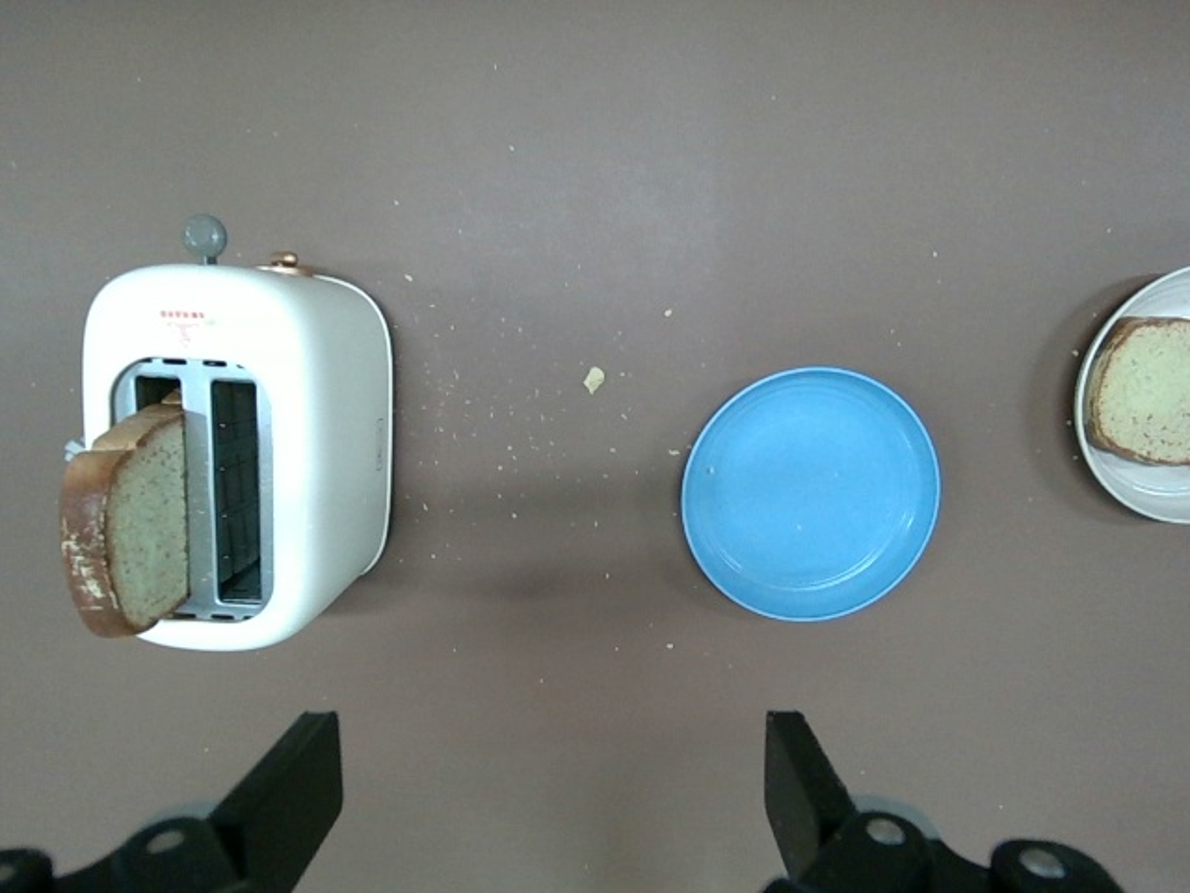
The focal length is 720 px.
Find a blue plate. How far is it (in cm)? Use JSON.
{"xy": [811, 488], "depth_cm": 56.6}
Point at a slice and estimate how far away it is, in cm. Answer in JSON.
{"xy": [125, 557], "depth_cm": 34.6}
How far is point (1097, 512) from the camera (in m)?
0.578
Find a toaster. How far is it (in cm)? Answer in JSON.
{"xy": [274, 352], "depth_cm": 38.9}
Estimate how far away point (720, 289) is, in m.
0.544
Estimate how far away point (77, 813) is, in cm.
61.3
